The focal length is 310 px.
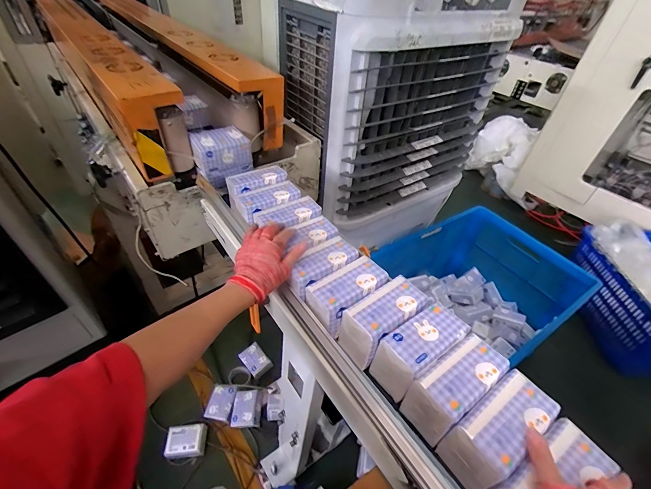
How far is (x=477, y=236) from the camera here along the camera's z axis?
1.529 meters

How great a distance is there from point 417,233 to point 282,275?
3.194 feet

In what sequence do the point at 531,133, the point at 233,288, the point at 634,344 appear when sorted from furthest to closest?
the point at 531,133, the point at 634,344, the point at 233,288

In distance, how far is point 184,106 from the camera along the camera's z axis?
800 millimetres

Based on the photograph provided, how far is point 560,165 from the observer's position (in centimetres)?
191.6

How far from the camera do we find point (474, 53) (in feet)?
3.075

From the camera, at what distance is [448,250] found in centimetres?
157.0

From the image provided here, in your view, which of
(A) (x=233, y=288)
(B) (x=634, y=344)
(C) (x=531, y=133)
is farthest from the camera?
(C) (x=531, y=133)

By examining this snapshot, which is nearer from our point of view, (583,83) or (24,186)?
(24,186)

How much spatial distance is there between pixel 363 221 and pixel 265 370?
75.5cm

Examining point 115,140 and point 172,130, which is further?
point 115,140

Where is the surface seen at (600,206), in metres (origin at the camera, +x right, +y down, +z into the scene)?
(1.602, -0.220, 1.833)

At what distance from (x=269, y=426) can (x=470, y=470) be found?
1.029 m

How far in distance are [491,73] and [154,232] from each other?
3.748ft

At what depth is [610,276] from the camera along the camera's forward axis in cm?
149.8

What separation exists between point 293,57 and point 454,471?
976 millimetres

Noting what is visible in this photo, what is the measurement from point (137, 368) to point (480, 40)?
1057 mm

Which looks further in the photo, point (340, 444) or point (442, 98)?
point (340, 444)

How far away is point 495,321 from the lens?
1412 millimetres

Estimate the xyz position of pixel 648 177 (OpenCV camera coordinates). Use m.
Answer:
(1.973, -0.408, 1.926)

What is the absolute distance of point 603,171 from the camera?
213.6cm

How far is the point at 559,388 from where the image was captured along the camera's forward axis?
1.323 m

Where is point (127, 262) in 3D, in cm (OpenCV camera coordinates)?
(-74.7, 6.8, 118.8)
